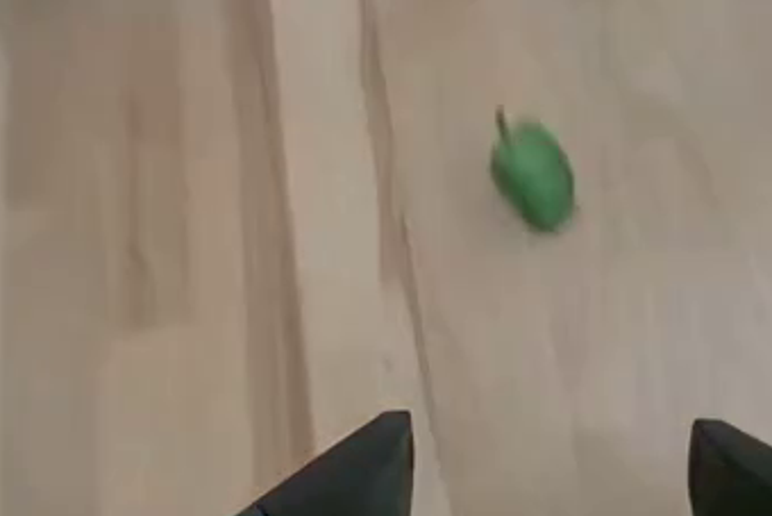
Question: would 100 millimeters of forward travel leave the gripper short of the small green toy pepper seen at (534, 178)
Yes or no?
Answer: Yes

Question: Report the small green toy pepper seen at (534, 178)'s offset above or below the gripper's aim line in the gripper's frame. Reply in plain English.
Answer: About 11 millimeters up.

